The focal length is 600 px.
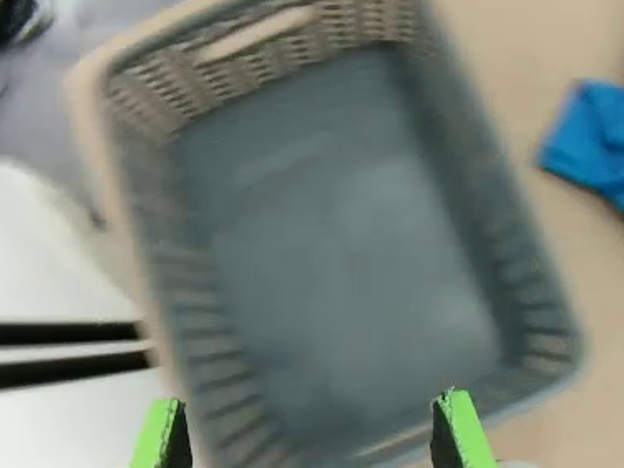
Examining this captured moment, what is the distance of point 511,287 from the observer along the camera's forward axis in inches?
16.56

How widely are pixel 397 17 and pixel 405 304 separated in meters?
0.214

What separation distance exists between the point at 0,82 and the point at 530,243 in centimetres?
171.6

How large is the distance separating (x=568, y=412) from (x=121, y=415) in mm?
720

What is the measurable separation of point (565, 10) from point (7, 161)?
1530mm

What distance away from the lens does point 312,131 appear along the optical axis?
1.554 feet

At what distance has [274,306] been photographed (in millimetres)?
460

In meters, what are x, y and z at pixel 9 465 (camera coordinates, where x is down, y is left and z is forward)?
(0.273, 0.366, 0.624)

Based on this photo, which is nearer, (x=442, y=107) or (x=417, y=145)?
(x=442, y=107)

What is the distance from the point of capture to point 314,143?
472mm

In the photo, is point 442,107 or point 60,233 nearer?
point 442,107

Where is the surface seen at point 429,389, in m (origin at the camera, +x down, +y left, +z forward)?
(0.115, -0.086, 0.430)

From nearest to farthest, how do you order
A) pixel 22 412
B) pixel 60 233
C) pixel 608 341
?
pixel 608 341 < pixel 22 412 < pixel 60 233

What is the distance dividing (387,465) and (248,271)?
0.672 feet

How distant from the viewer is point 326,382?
17.48 inches

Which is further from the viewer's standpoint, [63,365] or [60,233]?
[60,233]

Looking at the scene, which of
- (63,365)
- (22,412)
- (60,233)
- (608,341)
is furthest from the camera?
(60,233)

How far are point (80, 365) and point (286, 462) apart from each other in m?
0.237

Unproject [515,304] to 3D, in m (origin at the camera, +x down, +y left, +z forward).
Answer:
(0.052, -0.150, 0.427)

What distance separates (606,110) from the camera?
41.9 cm

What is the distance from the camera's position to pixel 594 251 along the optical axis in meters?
0.429

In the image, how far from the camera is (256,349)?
45.7cm

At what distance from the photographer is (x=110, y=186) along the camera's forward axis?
0.504m
